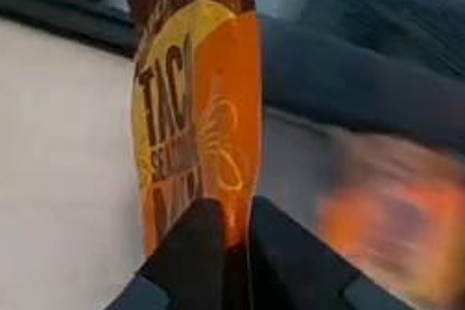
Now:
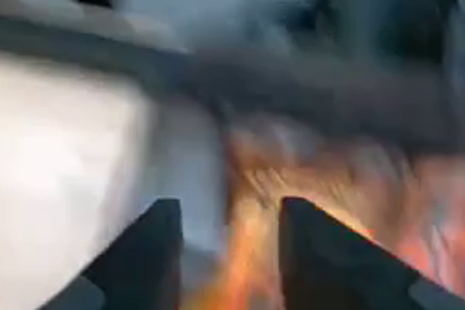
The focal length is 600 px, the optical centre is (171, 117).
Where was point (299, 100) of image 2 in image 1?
[285, 87]
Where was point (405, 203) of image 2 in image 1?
[357, 168]
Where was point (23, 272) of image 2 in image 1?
[67, 197]
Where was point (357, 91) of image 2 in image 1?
[327, 79]
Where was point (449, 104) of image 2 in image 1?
[391, 91]
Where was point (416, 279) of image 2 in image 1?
on the gripper
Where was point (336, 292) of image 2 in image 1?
on the gripper
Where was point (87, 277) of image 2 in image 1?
on the gripper
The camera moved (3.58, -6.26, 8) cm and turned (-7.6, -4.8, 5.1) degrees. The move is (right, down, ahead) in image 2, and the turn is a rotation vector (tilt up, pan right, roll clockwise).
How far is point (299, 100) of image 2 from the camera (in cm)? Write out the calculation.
Match in image 1: (285, 87)
Lens distortion: small
With the camera's turn undone = (285, 87) rotated by (7.6, 4.8, -5.1) degrees = (334, -8)
Shift in y = -8 - 100 = -108 px
Pixels from centre = -8 - 117 = -125 px
Depth = (focal length * move down - pixels from centre * move ahead) / shift = (600 * (-6.26) - (-125) * 8) / (-108) = (-3756 - (-1000)) / (-108) = -2756 / (-108) = 25.5 cm
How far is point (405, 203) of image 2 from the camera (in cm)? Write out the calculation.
Match in image 1: (357, 168)
Lens distortion: small
With the camera's turn undone = (357, 168) rotated by (7.6, 4.8, -5.1) degrees = (414, 69)
Shift in y = 69 - 203 = -134 px
Pixels from centre = 69 - 117 = -48 px
Depth = (focal length * move down - pixels from centre * move ahead) / shift = (600 * (-6.26) - (-48) * 8) / (-134) = (-3756 - (-384)) / (-134) = -3372 / (-134) = 25.2 cm
